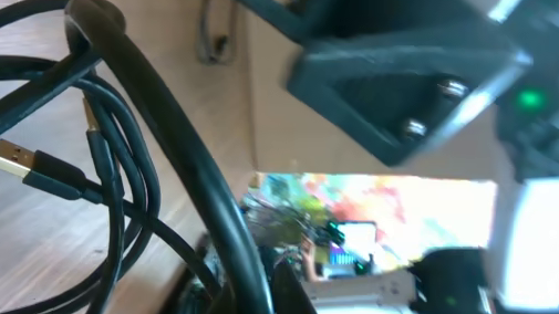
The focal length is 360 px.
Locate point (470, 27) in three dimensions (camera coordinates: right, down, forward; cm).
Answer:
(6.6, -4.5, 12.4)

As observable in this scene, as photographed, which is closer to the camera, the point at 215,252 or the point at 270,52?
the point at 215,252

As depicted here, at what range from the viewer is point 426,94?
14.0 centimetres

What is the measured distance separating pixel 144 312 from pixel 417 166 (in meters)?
0.70

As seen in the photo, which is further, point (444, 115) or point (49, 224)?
point (49, 224)

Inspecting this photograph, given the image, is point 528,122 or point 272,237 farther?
point 272,237

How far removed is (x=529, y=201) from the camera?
0.923ft

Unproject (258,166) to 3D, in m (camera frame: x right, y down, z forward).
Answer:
(-0.062, 0.027, 1.036)

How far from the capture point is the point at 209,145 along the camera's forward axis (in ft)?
2.16

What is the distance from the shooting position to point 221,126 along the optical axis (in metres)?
0.72

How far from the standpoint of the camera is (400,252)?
260.2 centimetres

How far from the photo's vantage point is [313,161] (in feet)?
3.26

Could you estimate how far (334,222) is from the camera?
2635 mm

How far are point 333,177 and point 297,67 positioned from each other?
254.3 centimetres

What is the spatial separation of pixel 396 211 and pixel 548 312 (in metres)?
2.27

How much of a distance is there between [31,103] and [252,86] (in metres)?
0.85

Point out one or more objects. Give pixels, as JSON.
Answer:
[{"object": "USB plug", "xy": [13, 156]}]

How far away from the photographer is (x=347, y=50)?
0.11m
